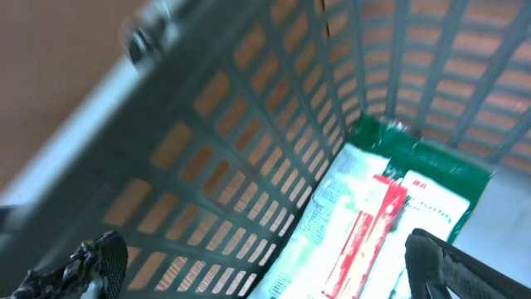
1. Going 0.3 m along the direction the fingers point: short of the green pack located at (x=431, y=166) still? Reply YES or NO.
NO
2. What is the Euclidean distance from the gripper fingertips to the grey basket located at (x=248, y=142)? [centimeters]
10.0 cm
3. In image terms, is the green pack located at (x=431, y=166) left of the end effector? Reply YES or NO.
NO
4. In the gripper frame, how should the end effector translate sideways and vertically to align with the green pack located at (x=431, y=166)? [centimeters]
16.9 cm right, 6.3 cm down
